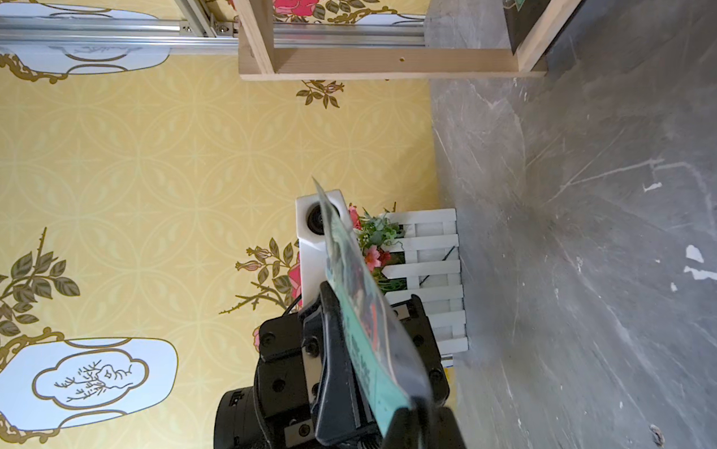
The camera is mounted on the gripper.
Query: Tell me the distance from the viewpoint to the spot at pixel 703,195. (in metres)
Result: 0.155
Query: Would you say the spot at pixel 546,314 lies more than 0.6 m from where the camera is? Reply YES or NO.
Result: NO
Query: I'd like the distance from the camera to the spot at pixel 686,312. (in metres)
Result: 0.169
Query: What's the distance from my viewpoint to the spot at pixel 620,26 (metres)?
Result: 0.199
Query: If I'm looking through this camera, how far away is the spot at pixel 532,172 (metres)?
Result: 0.319
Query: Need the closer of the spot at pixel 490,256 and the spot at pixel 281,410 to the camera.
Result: spot at pixel 281,410
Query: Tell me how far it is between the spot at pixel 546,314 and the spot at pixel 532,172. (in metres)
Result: 0.115
